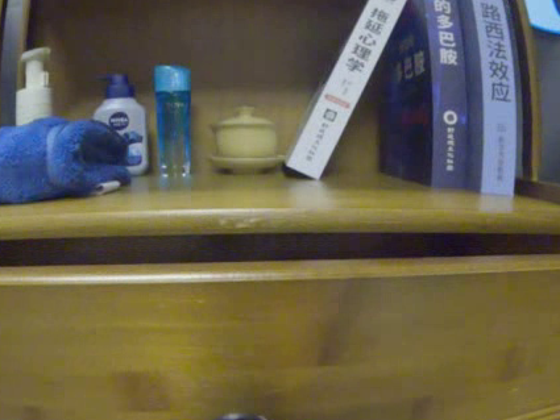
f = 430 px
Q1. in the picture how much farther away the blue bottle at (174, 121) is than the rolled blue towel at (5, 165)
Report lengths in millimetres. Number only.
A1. 224

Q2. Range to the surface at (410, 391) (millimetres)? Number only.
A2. 146

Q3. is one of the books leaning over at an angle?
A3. yes, the white one is

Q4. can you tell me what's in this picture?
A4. a wooden shelf holding a blue towel, a few bottles, a small lidded cup on a saucer and some books with chinese titles, above a wooden drawer front.

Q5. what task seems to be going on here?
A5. it's not clear from this one shot, but it may involve the wooden drawer or the things on the shelf above it.

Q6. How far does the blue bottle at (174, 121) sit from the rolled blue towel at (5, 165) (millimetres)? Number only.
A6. 243

